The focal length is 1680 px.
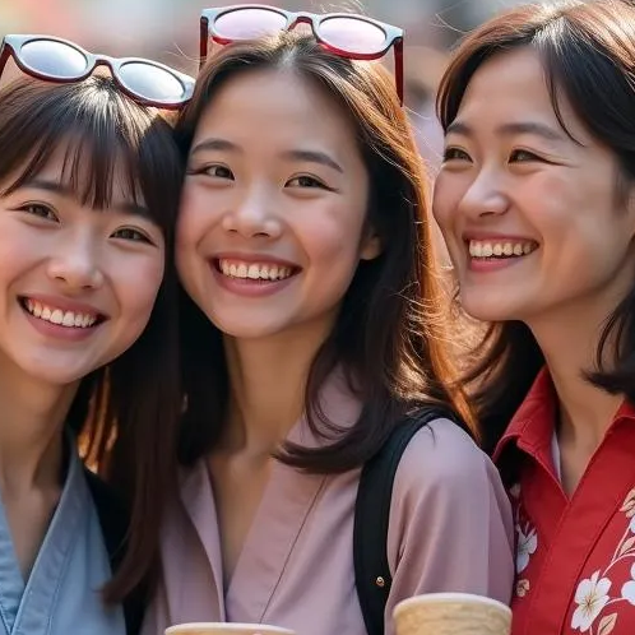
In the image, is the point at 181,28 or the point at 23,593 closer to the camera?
the point at 23,593

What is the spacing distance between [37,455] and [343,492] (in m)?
0.57

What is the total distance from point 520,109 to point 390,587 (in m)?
0.82

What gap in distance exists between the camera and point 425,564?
2702 mm

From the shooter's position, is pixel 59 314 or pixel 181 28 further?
pixel 181 28

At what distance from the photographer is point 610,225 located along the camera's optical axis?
2814 millimetres

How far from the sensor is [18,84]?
118 inches

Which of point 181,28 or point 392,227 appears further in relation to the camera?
point 181,28

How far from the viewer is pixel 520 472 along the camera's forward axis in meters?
3.00

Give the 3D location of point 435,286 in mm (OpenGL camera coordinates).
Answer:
(220, 58, -3161)

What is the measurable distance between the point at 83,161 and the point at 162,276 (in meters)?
0.27

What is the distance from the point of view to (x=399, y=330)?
10.2ft

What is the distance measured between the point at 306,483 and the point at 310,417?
0.14 m

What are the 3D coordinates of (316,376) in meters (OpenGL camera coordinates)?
(0.00, -0.11, -3.09)

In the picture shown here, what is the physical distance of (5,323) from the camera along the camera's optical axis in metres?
2.86

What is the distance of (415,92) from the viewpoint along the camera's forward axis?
6.88 m

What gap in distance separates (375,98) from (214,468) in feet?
2.46

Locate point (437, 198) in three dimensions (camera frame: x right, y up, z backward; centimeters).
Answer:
(21, 21, -297)

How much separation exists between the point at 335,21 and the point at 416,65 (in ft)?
16.0

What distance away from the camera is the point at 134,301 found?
2.91m

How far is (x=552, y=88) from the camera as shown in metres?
2.82
